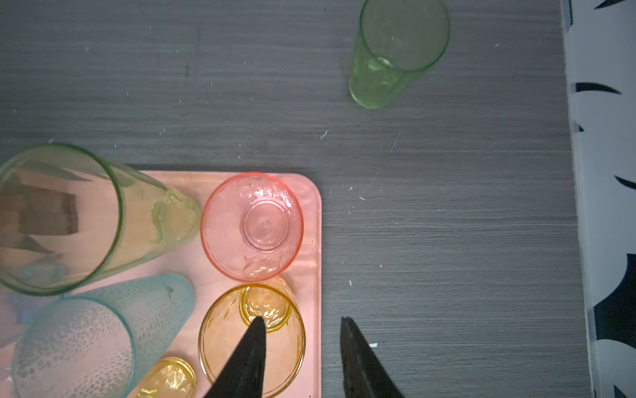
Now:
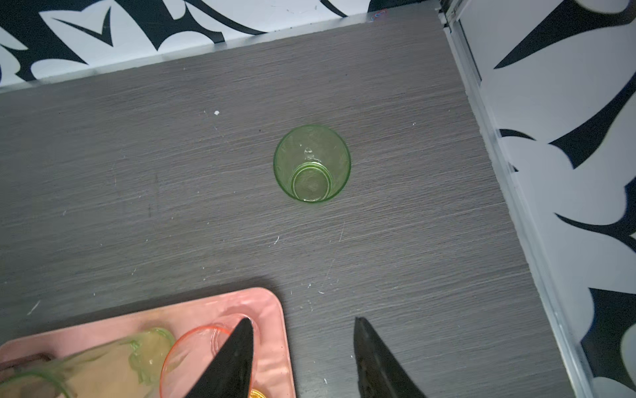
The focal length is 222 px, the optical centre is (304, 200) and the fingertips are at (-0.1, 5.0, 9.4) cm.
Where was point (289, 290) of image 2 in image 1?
[329, 188]
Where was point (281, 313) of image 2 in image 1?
[319, 208]
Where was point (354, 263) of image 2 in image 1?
[402, 177]
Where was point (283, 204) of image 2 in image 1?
[337, 97]
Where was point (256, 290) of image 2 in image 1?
[297, 178]
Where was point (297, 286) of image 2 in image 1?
[338, 186]
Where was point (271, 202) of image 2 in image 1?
[325, 93]
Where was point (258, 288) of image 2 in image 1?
[299, 175]
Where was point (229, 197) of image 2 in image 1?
[279, 76]
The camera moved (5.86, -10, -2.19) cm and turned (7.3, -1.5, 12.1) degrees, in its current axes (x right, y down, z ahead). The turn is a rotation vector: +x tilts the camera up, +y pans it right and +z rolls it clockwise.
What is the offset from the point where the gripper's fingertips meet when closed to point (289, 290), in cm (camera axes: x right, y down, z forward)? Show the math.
In image 1: (329, 188)
Lens distortion: small, but non-square pixels can throw off triangulation
Estimated depth ≈ 30.1 cm
Right of the camera ≈ -2.0 cm
Down from the camera ≈ 11.4 cm
Offset = (right, down, depth) − fingertips = (-2.0, 11.4, 30.1) − (-0.1, 5.0, 9.4) = (-1.9, 6.4, 20.7) cm
Is that point where the fingertips would close? no
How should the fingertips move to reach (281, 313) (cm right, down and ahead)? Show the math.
In image 1: (319, 208)
Lens distortion: small, but non-square pixels can throw off triangulation
Estimated depth ≈ 28.3 cm
Right of the camera ≈ -2.9 cm
Down from the camera ≈ 13.5 cm
Offset = (right, down, depth) − fingertips = (-2.9, 13.5, 28.3) − (-0.1, 5.0, 9.4) = (-2.8, 8.5, 18.9) cm
Is that point where the fingertips would close? no
